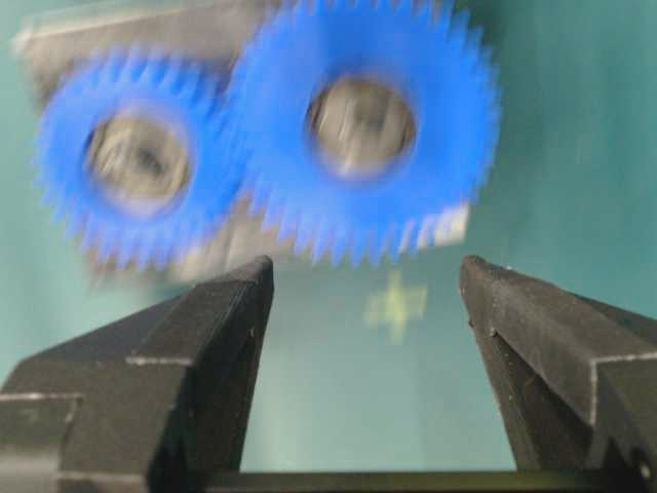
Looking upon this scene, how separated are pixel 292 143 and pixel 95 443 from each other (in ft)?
0.472

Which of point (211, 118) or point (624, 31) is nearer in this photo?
point (211, 118)

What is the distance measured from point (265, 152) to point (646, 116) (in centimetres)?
15.8

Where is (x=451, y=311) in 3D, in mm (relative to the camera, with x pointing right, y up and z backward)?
(55, -24, -289)

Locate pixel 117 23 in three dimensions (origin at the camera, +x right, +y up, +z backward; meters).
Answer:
(-0.072, 0.081, -0.233)

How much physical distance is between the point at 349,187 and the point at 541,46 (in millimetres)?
106

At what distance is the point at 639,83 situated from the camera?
0.850 feet

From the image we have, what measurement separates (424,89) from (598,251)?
0.127 metres

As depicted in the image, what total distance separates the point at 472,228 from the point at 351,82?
10.3 centimetres

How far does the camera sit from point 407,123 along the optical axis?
0.202 metres

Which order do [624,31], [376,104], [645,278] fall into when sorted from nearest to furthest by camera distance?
[376,104]
[624,31]
[645,278]

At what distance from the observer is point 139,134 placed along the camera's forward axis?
0.206 meters

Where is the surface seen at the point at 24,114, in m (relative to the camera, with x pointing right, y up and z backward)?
(-0.120, 0.057, -0.266)

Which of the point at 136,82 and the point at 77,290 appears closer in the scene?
the point at 136,82

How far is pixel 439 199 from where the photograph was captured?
0.209 m

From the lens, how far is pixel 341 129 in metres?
0.200

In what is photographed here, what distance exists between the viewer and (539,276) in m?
0.284

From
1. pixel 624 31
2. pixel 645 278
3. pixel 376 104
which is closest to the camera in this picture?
pixel 376 104

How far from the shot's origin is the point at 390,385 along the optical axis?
11.83 inches

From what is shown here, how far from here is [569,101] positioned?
262 mm

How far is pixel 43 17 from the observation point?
256 millimetres

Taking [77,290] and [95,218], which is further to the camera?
[77,290]

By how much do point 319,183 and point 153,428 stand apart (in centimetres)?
14.1
